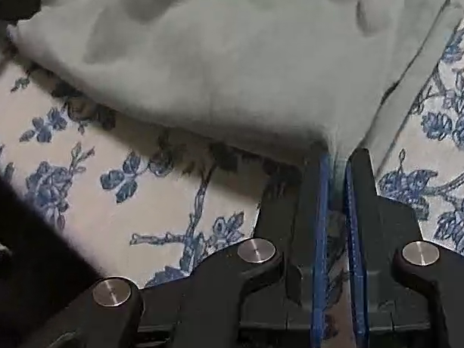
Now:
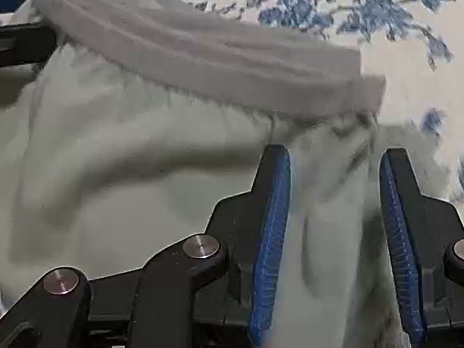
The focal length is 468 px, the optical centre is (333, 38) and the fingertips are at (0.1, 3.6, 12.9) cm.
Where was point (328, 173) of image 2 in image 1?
out of view
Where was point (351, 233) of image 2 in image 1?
[396, 3]
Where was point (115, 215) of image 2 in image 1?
[199, 13]
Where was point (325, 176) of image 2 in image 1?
out of view
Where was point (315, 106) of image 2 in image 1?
out of view
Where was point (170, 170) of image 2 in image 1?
out of view
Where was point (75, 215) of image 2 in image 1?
[161, 14]
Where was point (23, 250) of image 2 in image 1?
[104, 51]
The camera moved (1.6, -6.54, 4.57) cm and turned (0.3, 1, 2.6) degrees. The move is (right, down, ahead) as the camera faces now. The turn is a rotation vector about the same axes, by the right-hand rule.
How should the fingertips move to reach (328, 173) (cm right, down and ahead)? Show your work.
In image 1: out of view, so can't triangulate
Depth by eye: about 13.1 cm
Right of the camera = (x - centre x) * depth / focal length = (328 - 333) * 13.1 / 468 = -0.1 cm
Down from the camera = (y - centre y) * depth / focal length = (173 - 38) * 13.1 / 468 = 3.8 cm
From the fingertips = (right, down, depth) - fingertips = (-0.1, 3.8, 13.1) - (0.1, 3.6, 12.9) = (-0.2, 0.2, 0.2) cm
Between the fingers? yes
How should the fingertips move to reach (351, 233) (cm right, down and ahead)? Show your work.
In image 1: (396, 3)
Lens distortion: large, but it has little effect on this depth
With the camera's turn undone = (396, 3) rotated by (-0.3, -1, -2.6) degrees = (386, 3)
Disparity in y = 3 - 233 = -230 px
Pixels from centre = 3 - 38 = -35 px
Depth = (focal length * move down - pixels from centre * move ahead) / disparity = (468 * (-6.54) - (-35) * 4.57) / (-230) = (-3060.72 - (-159.95)) / (-230) = -2900.77 / (-230) = 12.6 cm
Right of the camera: about 0.5 cm
Down from the camera: about 5.6 cm
From the fingertips = (right, down, depth) - fingertips = (0.5, 5.6, 12.6) - (0.1, 3.6, 12.9) = (0.4, 2.0, -0.3) cm
Between the fingers? maybe
